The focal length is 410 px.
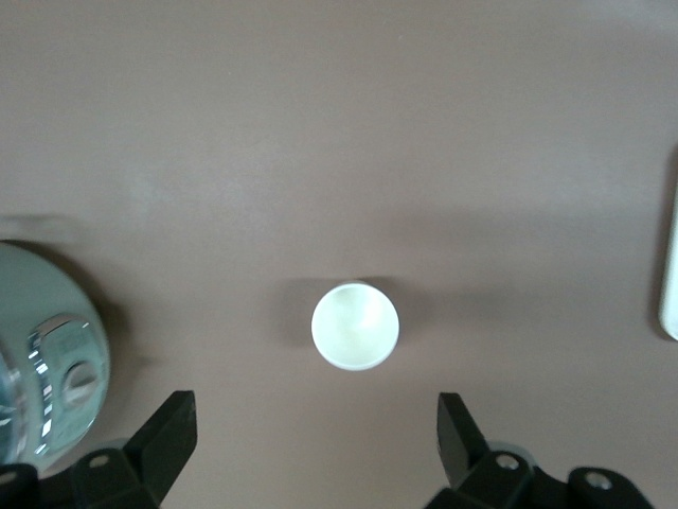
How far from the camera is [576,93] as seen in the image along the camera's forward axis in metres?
0.41

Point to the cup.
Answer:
(354, 326)

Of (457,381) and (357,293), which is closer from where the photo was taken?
(357,293)

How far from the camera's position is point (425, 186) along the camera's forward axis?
428 millimetres

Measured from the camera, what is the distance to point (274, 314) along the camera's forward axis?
446 millimetres

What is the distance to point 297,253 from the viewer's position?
0.44m

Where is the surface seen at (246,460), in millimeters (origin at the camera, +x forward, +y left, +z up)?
(467, 110, -230)

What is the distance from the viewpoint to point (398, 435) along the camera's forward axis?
0.46 meters

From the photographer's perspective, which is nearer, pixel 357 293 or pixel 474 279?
pixel 357 293

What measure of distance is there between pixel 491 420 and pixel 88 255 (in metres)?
0.48

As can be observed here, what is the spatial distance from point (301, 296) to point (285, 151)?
0.504 ft

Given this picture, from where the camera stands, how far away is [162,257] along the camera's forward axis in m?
0.44

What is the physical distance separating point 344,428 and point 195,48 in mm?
435

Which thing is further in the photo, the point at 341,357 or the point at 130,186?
the point at 130,186

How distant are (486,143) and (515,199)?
66 mm

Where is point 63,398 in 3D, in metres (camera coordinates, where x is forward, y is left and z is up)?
(0.349, 0.240, -0.119)

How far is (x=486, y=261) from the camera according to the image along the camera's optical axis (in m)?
0.44

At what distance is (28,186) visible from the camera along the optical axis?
1.411 feet
